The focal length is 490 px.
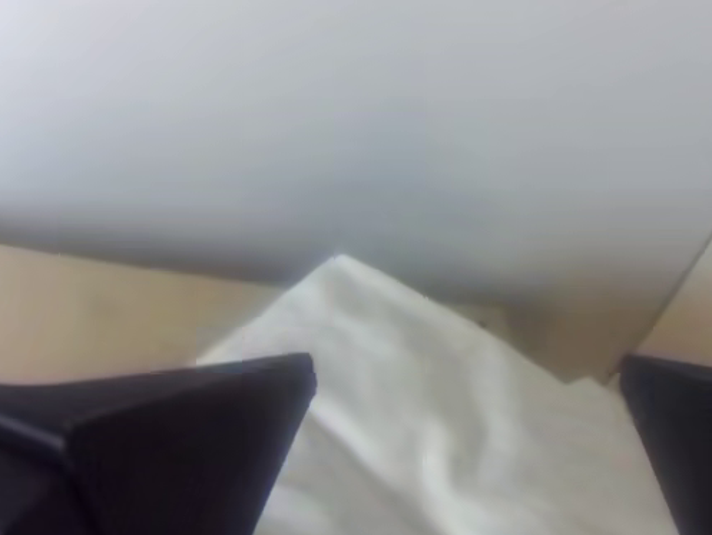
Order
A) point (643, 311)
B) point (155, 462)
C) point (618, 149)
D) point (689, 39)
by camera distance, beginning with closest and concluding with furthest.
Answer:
point (155, 462), point (689, 39), point (618, 149), point (643, 311)

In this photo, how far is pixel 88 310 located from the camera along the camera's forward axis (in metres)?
0.33

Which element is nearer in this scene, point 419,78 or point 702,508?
point 702,508

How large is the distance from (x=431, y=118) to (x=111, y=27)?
28.4 cm

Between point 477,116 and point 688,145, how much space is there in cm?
22.3

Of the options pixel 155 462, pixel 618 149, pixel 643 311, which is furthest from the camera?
pixel 643 311

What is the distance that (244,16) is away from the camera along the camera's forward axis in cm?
33.2

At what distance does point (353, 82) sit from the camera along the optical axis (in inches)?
14.47

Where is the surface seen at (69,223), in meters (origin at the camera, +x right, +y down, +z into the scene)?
(-0.314, -0.042, 0.465)

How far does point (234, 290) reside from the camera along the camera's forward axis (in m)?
0.36

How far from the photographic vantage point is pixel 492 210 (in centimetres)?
45.0

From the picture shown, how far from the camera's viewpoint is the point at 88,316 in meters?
0.32

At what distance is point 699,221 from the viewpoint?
45.9cm

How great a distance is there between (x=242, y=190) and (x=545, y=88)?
0.912ft

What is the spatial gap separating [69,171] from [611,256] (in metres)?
0.58

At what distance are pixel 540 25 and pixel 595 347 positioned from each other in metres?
0.46

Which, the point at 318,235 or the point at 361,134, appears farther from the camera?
the point at 318,235

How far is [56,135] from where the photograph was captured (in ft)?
1.30

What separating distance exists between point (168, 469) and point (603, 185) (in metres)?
0.46

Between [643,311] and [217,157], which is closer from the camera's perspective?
[217,157]

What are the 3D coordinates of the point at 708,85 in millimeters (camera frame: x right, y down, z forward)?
(317, -170, 345)

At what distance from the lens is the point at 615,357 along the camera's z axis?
2.095 ft

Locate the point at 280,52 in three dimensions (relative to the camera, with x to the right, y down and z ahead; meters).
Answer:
(-0.065, -0.162, 0.352)
